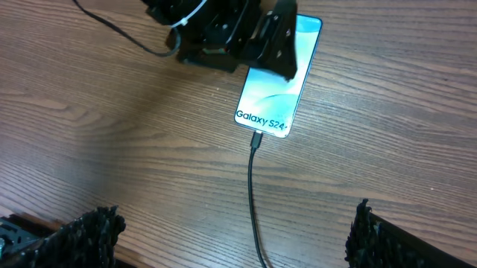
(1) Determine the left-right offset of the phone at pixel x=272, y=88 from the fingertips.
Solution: 4.5 centimeters right.
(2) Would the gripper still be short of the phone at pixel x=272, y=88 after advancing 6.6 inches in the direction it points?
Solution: Yes.
